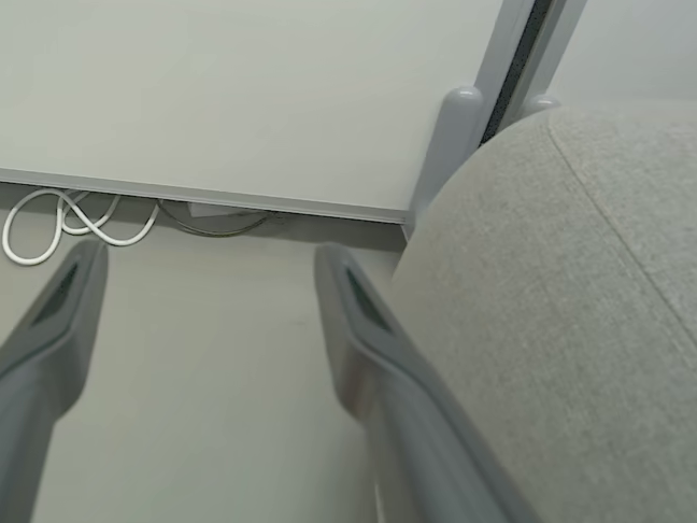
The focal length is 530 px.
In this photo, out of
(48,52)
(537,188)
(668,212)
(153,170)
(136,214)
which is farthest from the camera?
(136,214)

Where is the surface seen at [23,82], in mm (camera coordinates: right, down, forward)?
(-360, -202, 517)

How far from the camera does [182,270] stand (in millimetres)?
630

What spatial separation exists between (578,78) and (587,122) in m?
0.329

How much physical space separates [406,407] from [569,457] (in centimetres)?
13.2

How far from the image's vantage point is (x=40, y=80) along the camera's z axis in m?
0.518

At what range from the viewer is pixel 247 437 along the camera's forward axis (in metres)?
0.489

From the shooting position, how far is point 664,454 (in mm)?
166

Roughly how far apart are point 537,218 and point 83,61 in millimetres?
485

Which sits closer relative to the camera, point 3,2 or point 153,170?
point 3,2

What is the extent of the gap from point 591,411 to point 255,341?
0.427 m

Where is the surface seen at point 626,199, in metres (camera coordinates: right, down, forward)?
(0.108, -0.025, 0.239)

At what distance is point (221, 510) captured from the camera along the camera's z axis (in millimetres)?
433

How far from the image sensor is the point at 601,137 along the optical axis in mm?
283

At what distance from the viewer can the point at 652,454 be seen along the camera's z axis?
0.553ft

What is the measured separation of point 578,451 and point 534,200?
0.394ft

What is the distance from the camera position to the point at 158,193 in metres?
0.629

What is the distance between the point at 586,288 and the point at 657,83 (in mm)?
482

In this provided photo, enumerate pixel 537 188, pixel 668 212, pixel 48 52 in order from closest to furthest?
1. pixel 668 212
2. pixel 537 188
3. pixel 48 52

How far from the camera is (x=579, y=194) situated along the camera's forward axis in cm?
25.3

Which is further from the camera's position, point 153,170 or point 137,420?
point 153,170

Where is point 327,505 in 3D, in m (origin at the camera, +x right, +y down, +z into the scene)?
(-0.019, 0.205, 0.462)

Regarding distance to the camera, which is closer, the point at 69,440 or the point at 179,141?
the point at 69,440
